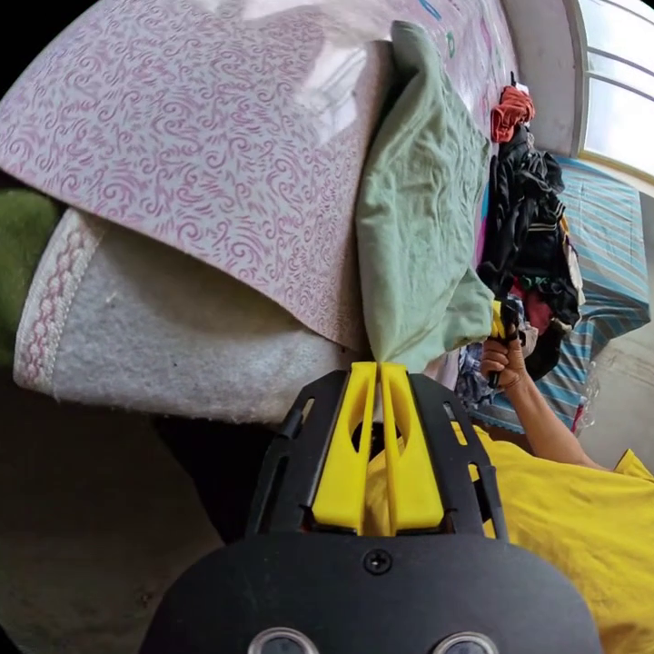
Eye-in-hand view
Depth of the spot at pixel [494, 412] from the viewer?
Options: 23 in | 109 in | 50 in
50 in

How far back from the lens is the spot at pixel [558, 279]?
Options: 69 in | 36 in
36 in

Using depth, how far is the spot at pixel [519, 185] from the spot at pixel [446, 478]?
Options: 25 in | 38 in | 17 in
38 in

Which of the spot at pixel [440, 465] or the spot at pixel [568, 359] is the shorter distance from the camera?
Options: the spot at pixel [440, 465] | the spot at pixel [568, 359]
the spot at pixel [440, 465]

